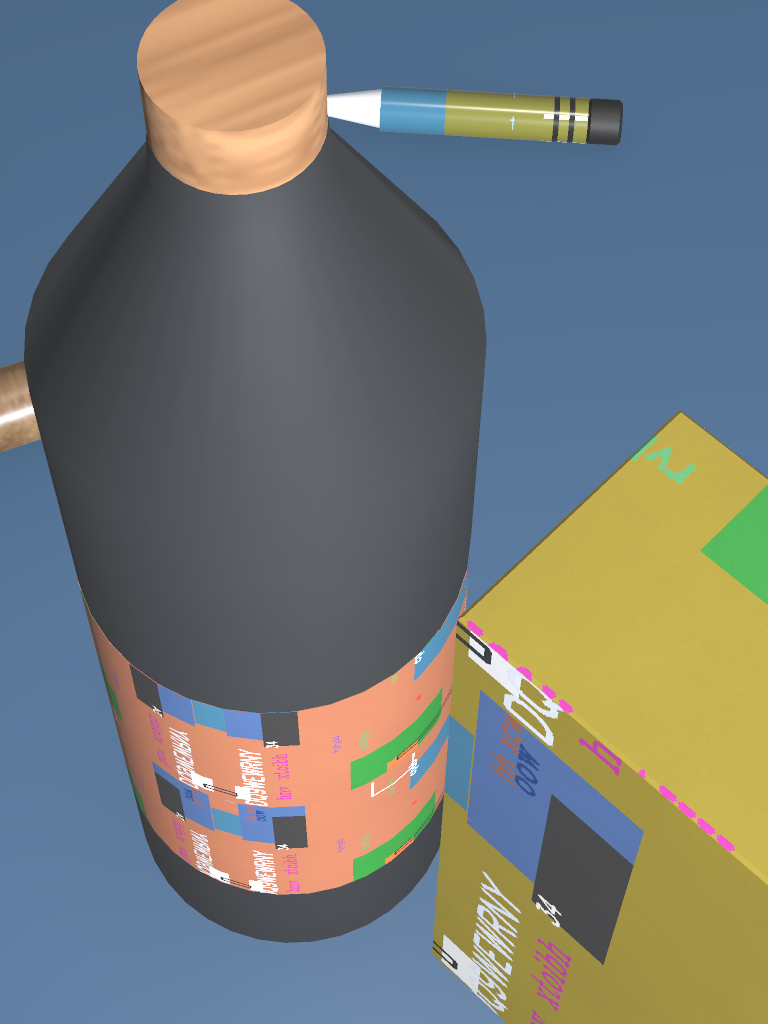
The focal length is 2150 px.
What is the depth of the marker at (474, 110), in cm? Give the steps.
Physical size ~ 1.5 cm
Endpoints: (473, 136), (476, 91)
Apparent size = sqrt((476 - 473)**2 + (136 - 91)**2) = 45 px
Depth = focal length * physical size / apparent size = 2150 * 1.5 / 45 = 71.7 cm
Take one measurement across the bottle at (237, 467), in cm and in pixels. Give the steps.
Physical size ~ 8.7 cm
Endpoints: (45, 452), (474, 486)
Apparent size = sqrt((474 - 45)**2 + (486 - 452)**2) = 430 px
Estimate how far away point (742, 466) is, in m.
0.424
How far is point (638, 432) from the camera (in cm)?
67.1
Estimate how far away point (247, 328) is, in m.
0.364
